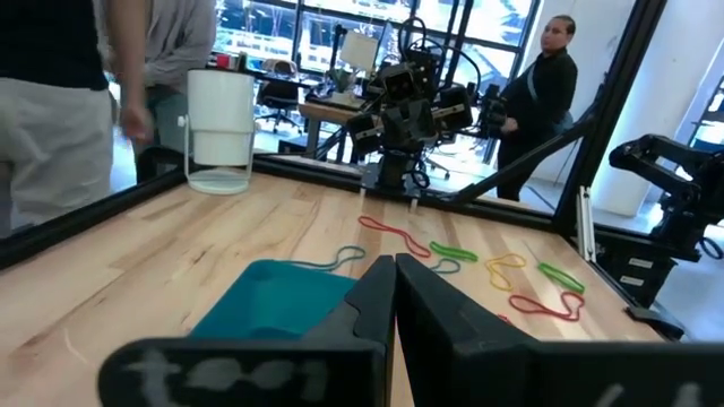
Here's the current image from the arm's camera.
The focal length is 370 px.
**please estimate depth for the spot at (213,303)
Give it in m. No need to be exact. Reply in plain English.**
The spot at (213,303) lies at roughly 0.36 m from the camera.

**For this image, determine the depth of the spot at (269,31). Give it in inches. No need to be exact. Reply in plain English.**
Relative to the camera, the spot at (269,31) sits at a depth of 168 in.

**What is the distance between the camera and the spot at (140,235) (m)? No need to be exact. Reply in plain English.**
The range from the camera to the spot at (140,235) is 0.45 m.

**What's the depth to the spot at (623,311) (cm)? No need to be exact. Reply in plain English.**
From where the picture was taken, the spot at (623,311) is about 50 cm away.

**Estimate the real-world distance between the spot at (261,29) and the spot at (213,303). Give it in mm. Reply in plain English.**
The distance from the spot at (261,29) to the spot at (213,303) is 4589 mm.

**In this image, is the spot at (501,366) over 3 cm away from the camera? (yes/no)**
Yes

